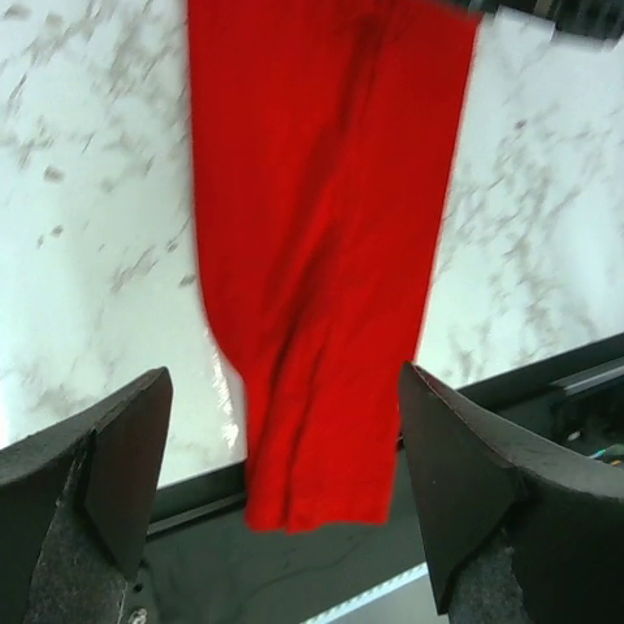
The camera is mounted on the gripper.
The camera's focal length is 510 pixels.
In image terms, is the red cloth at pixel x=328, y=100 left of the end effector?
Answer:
No
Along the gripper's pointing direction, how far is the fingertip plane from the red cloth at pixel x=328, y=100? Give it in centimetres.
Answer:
27.7cm
